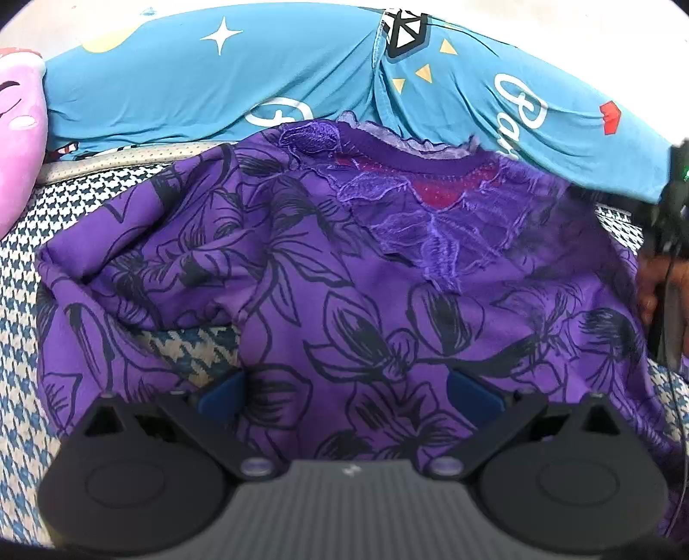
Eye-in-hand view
[request] Quick check: how far is the spot at <233, 441> from the long blue cushion at <215, 86>?
[reply] 366 mm
[request] Quick check: how far is the spot at <416, 431> from the spot at <541, 386>?
[reply] 78 mm
[request] Quick check: how far is the spot at <373, 300> from the spot at <466, 118>?
[reply] 274 mm
[request] Quick check: how far is the spot at <143, 153> from the spot at <417, 186>?
[reply] 310 mm
[request] Which one is farther, camera-wise: the spot at <143, 153> or the spot at <416, 431>?
[reply] the spot at <143, 153>
[request] Distance of the long blue cushion at <215, 86> from the lens?
[reply] 281 mm
